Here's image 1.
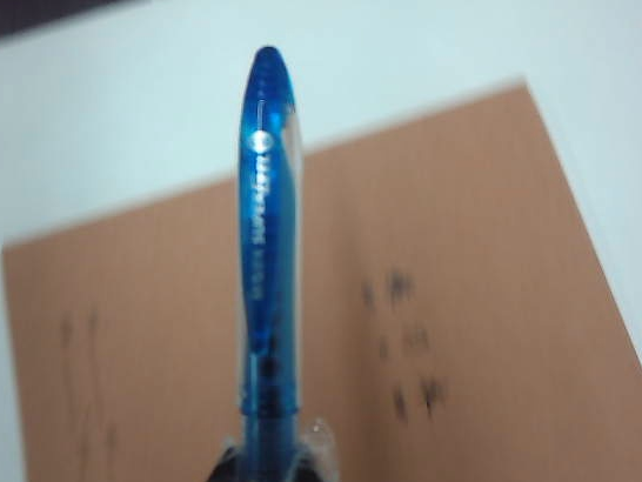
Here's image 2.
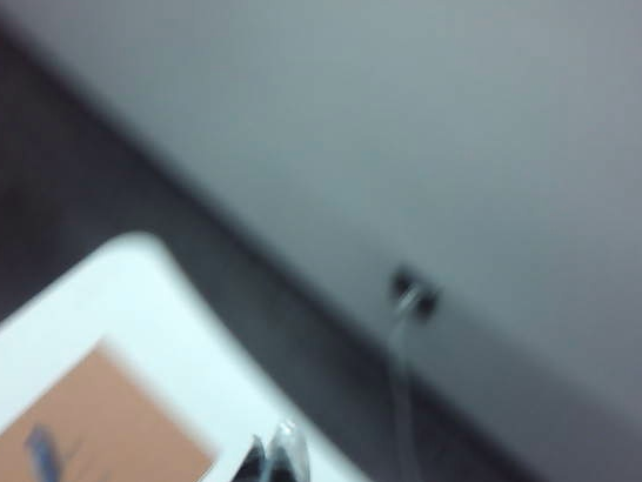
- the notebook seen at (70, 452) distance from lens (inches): 19
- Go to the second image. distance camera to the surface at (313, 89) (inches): 31
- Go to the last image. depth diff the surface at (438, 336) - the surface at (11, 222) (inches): -19
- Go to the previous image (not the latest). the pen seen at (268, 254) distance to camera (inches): 4
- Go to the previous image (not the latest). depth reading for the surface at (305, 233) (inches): 9
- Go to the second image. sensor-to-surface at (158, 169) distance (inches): 61
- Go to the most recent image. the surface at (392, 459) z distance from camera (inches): 44
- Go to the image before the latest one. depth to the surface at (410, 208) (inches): 9
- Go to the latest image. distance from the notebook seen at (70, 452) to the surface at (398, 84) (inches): 21
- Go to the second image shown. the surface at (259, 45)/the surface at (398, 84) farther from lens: surface at (259, 45)
